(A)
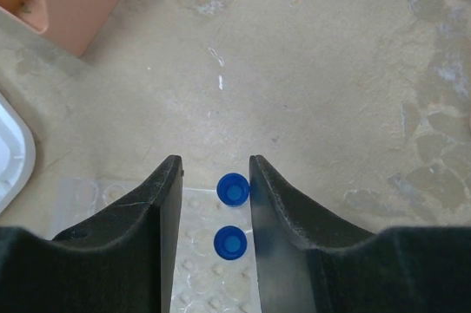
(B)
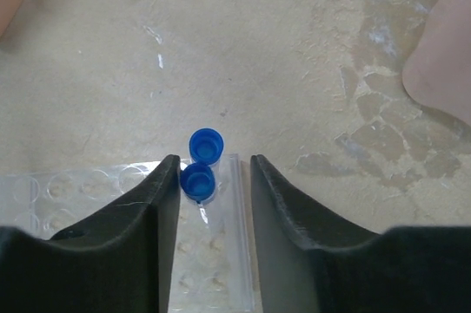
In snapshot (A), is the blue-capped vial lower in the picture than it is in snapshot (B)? Yes.
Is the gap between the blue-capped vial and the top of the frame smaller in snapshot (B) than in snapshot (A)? Yes.
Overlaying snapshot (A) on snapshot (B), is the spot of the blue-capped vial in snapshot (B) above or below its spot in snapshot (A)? Above.
